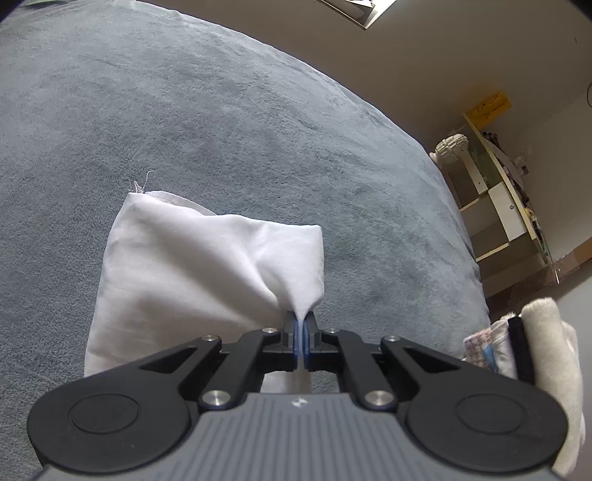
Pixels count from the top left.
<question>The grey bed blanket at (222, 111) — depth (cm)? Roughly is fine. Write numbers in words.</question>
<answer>thirty-four centimetres</answer>
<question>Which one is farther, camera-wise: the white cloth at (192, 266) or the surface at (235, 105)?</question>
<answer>the surface at (235, 105)</answer>
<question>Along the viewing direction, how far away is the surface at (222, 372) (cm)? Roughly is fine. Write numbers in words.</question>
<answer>seven centimetres</answer>
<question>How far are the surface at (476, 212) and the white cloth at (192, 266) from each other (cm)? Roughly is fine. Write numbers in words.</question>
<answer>one hundred forty-one centimetres</answer>
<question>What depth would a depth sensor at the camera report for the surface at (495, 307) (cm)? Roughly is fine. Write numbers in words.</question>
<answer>one hundred eighteen centimetres</answer>
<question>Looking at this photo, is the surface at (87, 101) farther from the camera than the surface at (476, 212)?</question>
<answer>no</answer>
